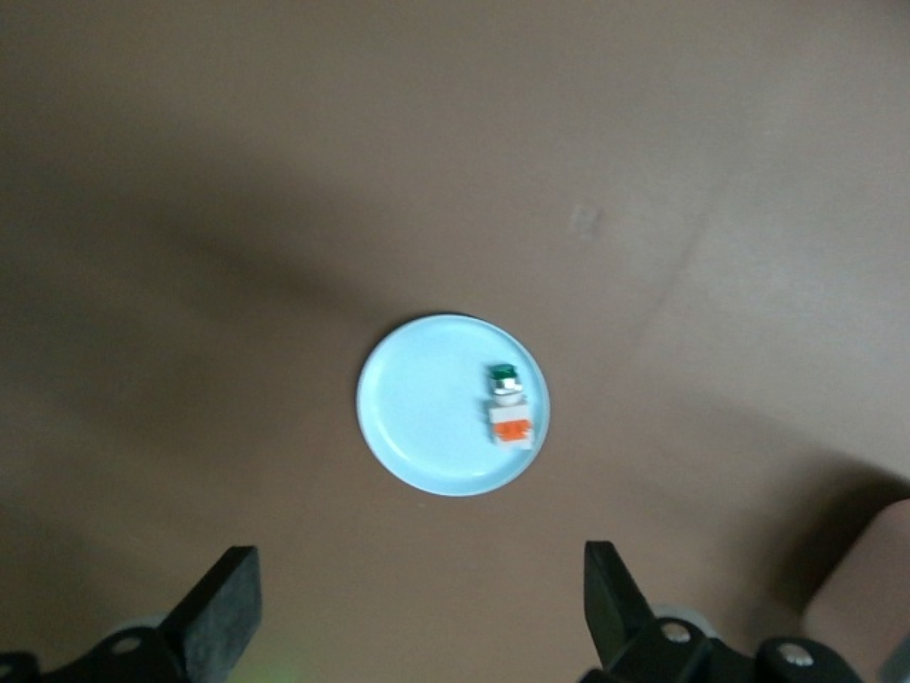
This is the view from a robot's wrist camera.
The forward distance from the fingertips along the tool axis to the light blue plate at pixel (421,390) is 382 mm.
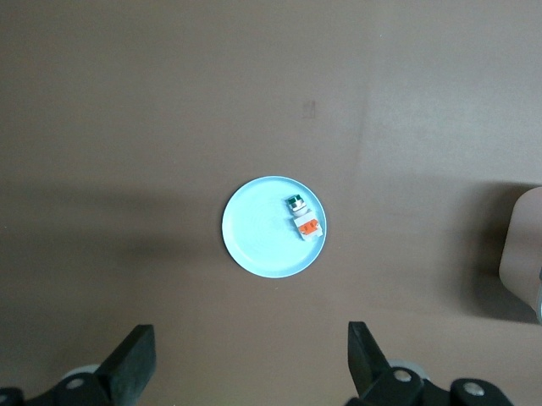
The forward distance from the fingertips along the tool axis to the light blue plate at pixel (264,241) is 432 mm.
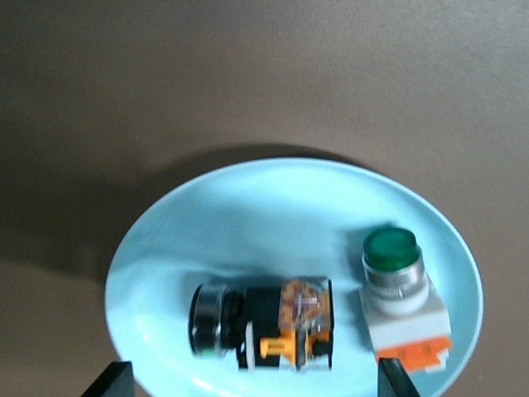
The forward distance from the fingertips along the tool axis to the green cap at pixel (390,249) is 26 mm.
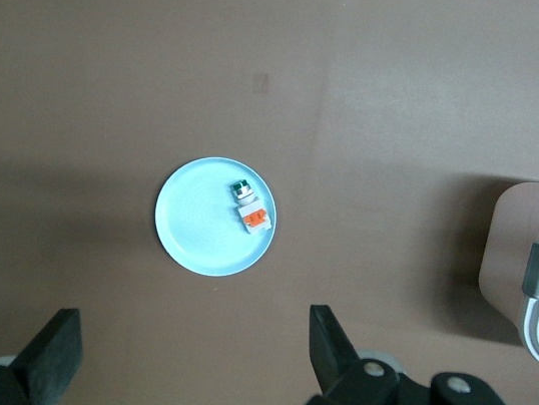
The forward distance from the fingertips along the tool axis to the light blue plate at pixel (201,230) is 439 mm.
